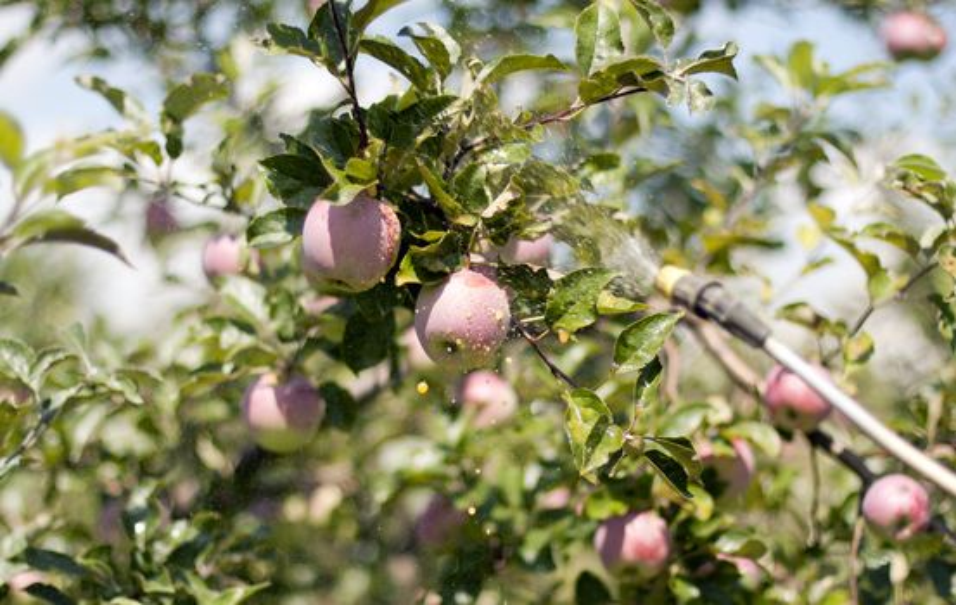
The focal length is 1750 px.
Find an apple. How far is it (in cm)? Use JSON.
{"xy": [462, 320], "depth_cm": 124.5}
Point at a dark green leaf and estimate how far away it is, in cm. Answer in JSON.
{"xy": [590, 431], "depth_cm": 126.4}
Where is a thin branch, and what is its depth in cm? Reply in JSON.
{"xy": [540, 123], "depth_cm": 132.0}
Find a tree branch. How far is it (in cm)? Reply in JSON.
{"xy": [545, 358], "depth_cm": 128.5}
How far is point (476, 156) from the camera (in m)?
1.330
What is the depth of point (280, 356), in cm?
177.4
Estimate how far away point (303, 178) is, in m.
1.344
